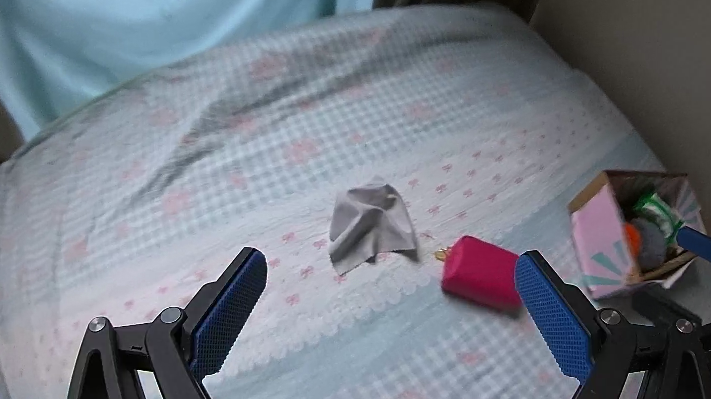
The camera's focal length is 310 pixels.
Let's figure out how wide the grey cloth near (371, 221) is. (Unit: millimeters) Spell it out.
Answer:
one hundred four millimetres
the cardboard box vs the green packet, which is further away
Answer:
the green packet
